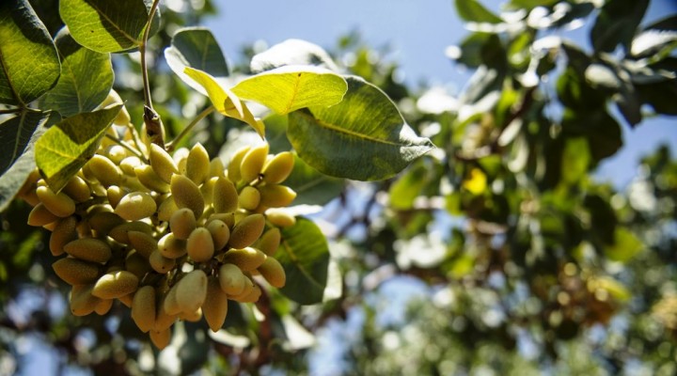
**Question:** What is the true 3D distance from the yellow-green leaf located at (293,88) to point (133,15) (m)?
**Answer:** about 0.085 meters

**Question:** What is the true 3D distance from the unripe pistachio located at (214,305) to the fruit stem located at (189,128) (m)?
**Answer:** about 0.092 meters

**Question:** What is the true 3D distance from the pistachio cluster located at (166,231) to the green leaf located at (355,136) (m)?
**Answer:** about 0.093 meters

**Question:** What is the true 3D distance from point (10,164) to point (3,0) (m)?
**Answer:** about 0.069 meters

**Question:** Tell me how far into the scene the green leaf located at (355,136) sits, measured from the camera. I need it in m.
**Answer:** about 0.348 meters

